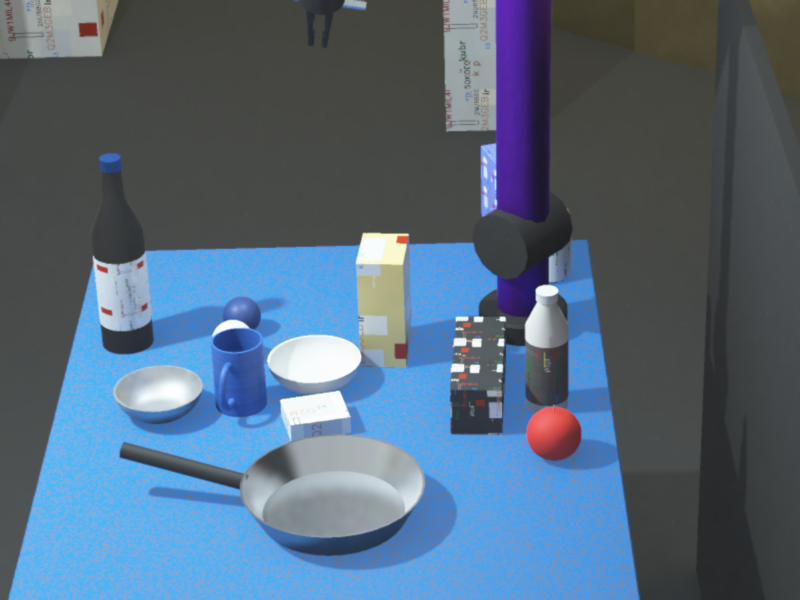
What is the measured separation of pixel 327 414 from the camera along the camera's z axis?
3.17m

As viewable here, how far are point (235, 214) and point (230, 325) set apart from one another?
191.2 cm

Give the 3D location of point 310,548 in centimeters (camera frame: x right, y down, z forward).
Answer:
(-11.3, 31.4, 291.7)

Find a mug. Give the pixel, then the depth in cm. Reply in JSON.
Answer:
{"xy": [239, 372], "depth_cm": 319.1}

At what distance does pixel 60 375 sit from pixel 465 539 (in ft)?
6.05

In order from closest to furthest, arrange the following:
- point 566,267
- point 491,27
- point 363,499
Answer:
point 363,499 → point 566,267 → point 491,27

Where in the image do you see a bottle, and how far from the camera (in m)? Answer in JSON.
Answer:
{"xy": [120, 267], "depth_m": 3.318}

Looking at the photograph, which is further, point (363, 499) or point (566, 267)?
point (566, 267)

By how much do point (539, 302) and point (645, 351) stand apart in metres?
1.53

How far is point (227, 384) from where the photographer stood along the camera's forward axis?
320.3 cm

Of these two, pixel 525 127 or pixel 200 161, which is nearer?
pixel 525 127

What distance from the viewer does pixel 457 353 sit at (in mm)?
3219

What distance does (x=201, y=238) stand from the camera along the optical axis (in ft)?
16.82

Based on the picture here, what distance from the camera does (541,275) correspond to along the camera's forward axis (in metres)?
3.36

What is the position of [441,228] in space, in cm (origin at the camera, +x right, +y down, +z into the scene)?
(9.2, -15.9, 513.5)

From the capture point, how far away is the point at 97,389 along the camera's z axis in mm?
3303

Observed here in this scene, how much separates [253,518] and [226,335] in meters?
0.33

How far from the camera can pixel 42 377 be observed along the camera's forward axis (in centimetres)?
461.9

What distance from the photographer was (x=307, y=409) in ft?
10.45
